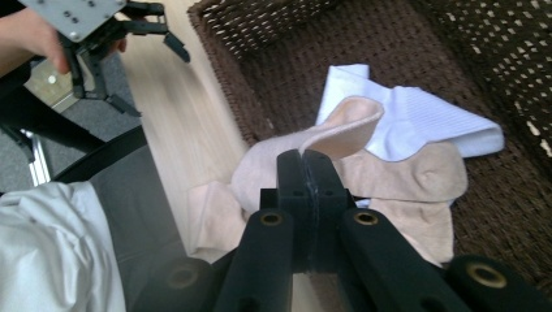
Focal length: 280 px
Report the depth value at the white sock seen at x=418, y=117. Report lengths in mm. 301 mm.
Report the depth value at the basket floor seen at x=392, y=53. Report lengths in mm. 341 mm.
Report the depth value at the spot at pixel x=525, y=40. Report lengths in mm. 254 mm.
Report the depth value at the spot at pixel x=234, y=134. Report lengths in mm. 370 mm.
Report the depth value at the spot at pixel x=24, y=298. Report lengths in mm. 340 mm.
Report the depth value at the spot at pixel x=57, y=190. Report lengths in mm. 469 mm.
